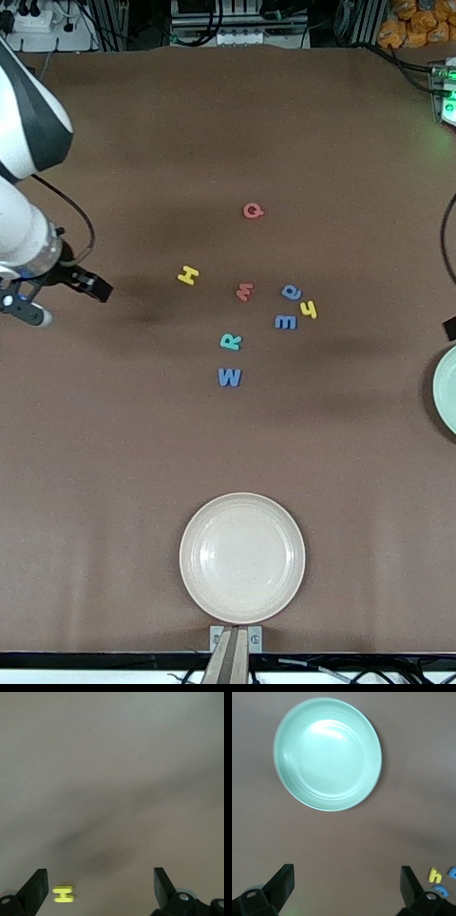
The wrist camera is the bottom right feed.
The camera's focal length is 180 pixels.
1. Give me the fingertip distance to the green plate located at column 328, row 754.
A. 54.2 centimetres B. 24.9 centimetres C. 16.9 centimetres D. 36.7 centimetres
B
